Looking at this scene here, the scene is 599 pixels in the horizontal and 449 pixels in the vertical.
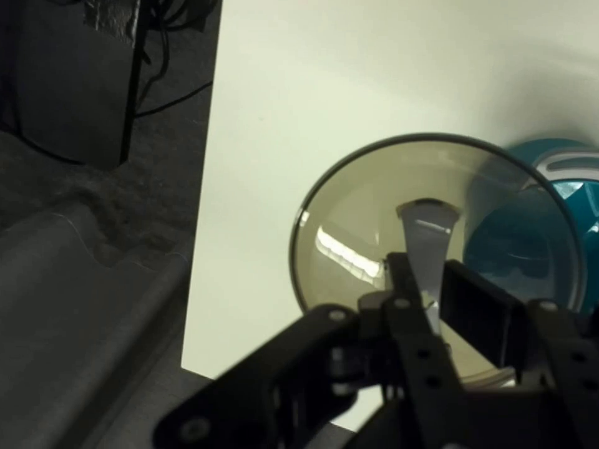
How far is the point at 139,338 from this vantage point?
114.3 cm

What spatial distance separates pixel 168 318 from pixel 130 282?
0.284 meters

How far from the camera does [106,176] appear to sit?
155.4 centimetres

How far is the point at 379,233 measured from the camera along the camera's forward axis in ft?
0.607

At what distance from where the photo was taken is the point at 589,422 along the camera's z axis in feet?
0.236

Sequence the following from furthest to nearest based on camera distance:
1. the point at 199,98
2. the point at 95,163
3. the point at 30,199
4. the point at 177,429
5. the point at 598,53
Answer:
the point at 30,199 > the point at 199,98 > the point at 95,163 > the point at 598,53 > the point at 177,429

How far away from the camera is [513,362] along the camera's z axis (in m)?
0.096

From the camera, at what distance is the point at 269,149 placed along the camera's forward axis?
1.235 ft

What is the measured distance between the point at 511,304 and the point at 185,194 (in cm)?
146.1

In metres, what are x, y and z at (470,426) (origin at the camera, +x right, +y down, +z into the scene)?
(0.028, 0.033, 0.073)

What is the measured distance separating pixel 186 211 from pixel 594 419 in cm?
153.8

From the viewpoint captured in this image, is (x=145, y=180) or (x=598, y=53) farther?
(x=145, y=180)

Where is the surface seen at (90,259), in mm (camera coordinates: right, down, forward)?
(-673, 113, 1554)

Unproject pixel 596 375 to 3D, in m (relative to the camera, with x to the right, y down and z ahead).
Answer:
(0.059, 0.030, 0.086)

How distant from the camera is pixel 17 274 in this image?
50.61 inches

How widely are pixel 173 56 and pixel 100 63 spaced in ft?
3.197

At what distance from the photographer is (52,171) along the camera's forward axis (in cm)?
160.2

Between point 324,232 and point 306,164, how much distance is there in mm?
192

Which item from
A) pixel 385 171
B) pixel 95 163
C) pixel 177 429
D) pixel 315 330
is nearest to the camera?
pixel 177 429

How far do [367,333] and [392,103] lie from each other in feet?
0.796

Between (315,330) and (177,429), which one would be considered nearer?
(177,429)

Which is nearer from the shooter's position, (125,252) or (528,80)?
(528,80)

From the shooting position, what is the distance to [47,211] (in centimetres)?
151.1
